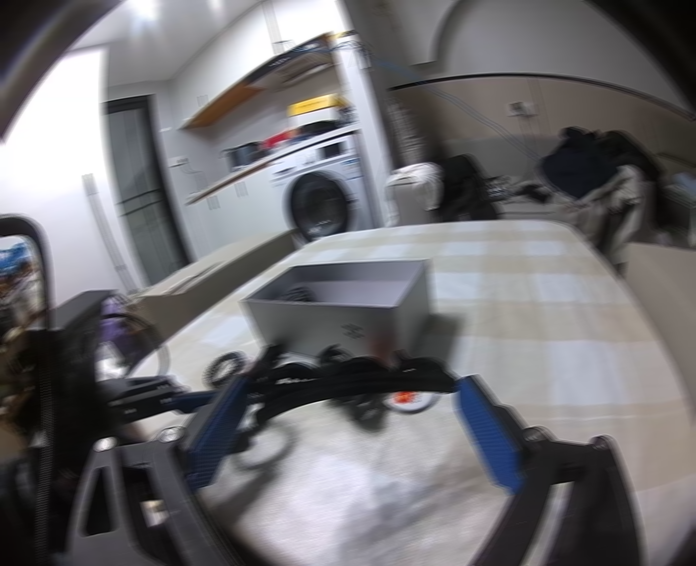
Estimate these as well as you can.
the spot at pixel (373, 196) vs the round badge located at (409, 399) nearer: round badge located at (409, 399)
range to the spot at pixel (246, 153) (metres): 1.70
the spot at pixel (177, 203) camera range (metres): 1.95
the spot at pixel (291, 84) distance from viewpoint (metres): 1.62
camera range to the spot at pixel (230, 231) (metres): 2.04
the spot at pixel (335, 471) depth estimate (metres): 0.15
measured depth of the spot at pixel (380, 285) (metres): 0.29
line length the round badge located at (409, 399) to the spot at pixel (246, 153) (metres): 2.12
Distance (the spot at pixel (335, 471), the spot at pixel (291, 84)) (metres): 2.46
